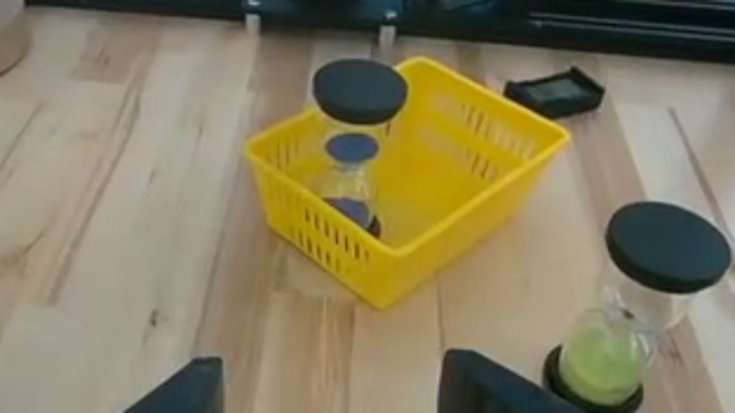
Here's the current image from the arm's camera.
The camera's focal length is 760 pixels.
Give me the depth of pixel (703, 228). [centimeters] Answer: 32 centimeters
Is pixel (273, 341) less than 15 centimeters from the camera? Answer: No
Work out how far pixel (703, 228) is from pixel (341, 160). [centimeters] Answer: 16 centimeters
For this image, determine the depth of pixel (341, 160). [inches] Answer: 15 inches
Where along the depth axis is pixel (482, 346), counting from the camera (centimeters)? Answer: 39 centimeters
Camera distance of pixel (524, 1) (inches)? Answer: 24 inches
